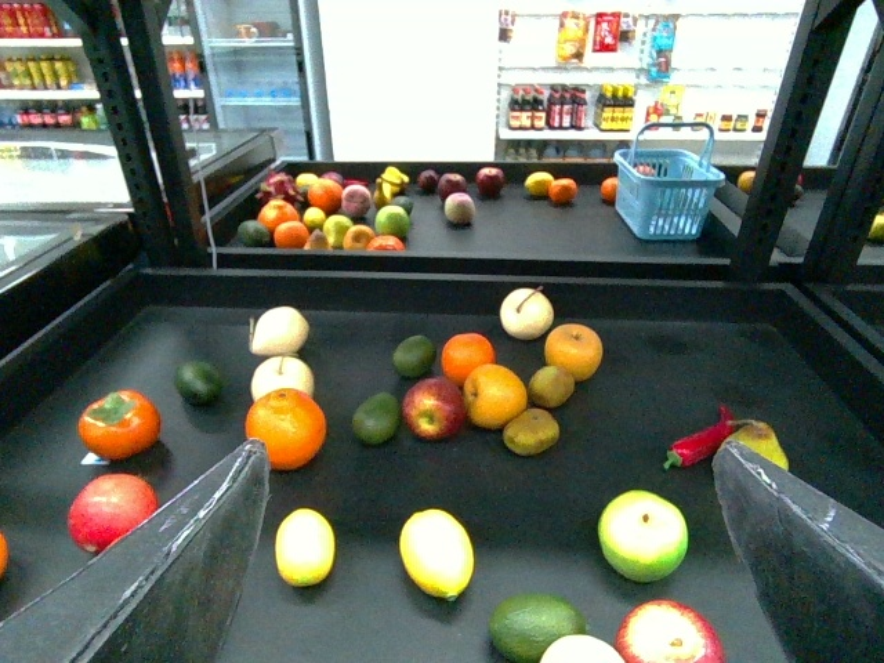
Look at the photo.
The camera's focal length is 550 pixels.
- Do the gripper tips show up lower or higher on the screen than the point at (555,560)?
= higher
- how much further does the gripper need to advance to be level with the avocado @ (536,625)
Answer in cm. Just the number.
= 20.4
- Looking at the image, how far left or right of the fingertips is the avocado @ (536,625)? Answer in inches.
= 2.8 right
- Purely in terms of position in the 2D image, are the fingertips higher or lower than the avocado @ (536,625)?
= higher
